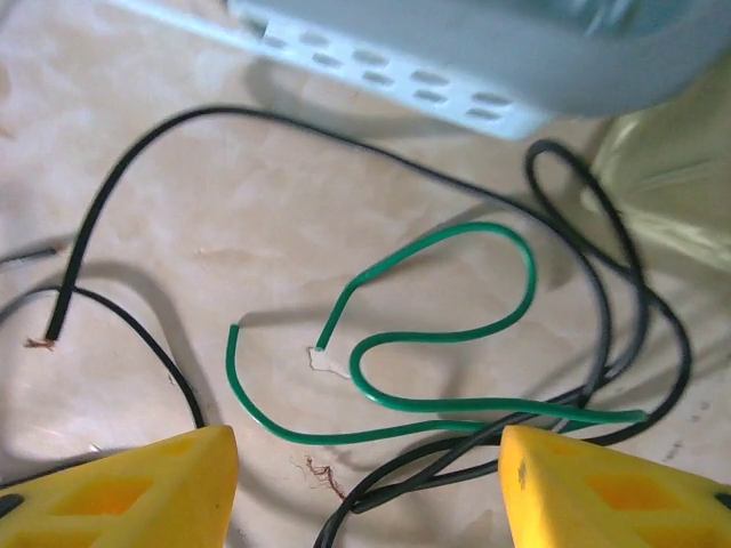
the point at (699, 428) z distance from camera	13.7cm
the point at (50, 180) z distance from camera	15.8cm
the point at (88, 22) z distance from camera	15.2cm
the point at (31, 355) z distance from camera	16.4cm
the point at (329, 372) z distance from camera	15.0cm
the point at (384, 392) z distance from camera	14.8cm
